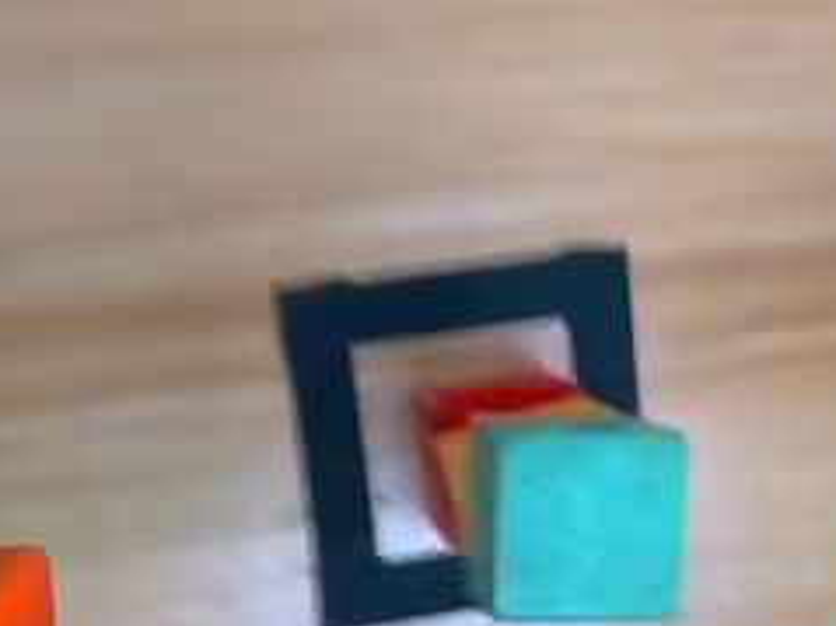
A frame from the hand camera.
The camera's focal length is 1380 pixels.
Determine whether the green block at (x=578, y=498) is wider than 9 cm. no
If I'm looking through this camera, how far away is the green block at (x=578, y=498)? Roughly 300 mm.
